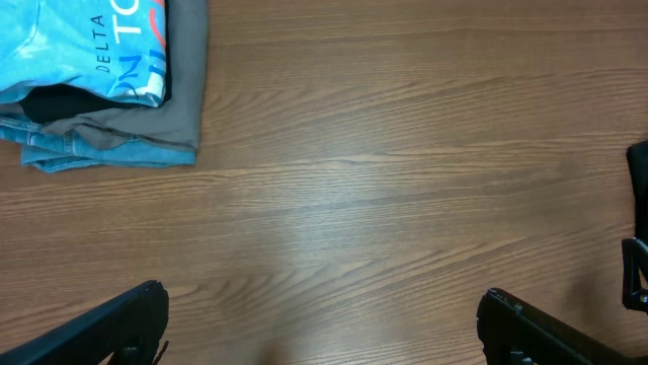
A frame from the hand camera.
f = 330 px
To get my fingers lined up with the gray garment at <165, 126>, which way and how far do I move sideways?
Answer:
217 mm left.
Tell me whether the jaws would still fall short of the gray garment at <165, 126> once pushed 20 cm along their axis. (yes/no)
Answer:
Yes.
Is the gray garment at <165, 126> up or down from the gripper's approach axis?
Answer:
Down.
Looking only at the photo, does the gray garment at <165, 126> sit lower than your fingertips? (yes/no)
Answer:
No.
